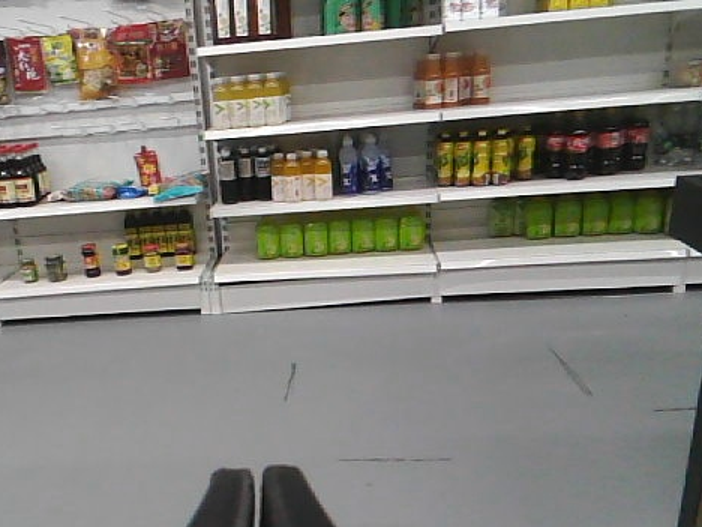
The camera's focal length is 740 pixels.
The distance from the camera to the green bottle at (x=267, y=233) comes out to 304 centimetres.
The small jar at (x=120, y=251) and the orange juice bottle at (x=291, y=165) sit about 78 centimetres from each other.
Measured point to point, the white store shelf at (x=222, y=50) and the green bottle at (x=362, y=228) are 87 centimetres apart.
